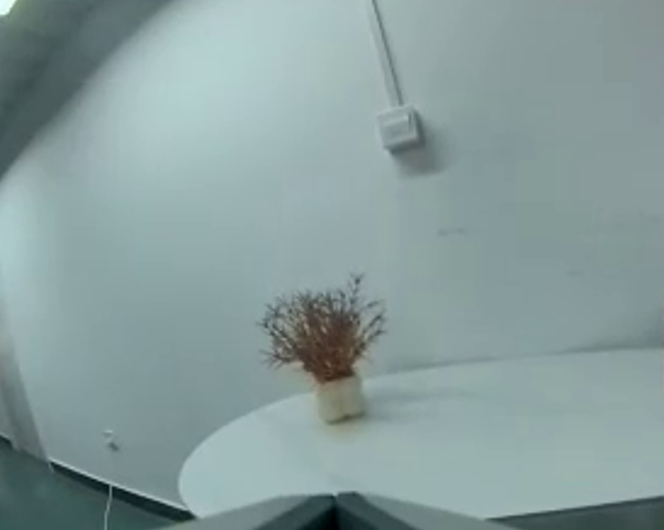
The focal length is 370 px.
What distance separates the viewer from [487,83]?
0.799 m

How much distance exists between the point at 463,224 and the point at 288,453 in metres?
0.635

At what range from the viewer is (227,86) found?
1.129 metres

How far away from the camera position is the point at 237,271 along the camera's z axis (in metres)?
1.152

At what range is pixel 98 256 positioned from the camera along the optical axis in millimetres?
1520

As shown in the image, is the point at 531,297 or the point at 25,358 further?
the point at 25,358

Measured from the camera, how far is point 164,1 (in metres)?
1.261

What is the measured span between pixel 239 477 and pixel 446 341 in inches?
23.33

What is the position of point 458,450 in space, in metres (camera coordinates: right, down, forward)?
(0.181, 0.260, 0.461)

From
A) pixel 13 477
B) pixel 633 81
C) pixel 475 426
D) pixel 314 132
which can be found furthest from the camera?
pixel 13 477

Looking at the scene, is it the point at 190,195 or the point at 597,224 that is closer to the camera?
the point at 597,224

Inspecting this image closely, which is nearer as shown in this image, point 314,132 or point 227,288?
point 314,132

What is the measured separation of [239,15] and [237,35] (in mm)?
72

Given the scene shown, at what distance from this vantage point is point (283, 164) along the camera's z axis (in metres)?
1.053

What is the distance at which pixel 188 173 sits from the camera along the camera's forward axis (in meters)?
1.223

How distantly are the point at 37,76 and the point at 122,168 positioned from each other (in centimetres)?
128.2

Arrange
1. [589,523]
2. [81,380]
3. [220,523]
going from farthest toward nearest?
[81,380], [589,523], [220,523]

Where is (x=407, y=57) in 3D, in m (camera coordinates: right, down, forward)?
(0.189, -0.534, 0.879)

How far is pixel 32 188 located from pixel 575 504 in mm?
2664

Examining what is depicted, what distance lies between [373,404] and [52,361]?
2.188m

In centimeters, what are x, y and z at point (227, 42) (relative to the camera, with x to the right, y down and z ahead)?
(-34.2, -74.5, 112.1)

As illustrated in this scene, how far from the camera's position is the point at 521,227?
2.587ft

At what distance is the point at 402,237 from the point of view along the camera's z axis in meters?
0.915
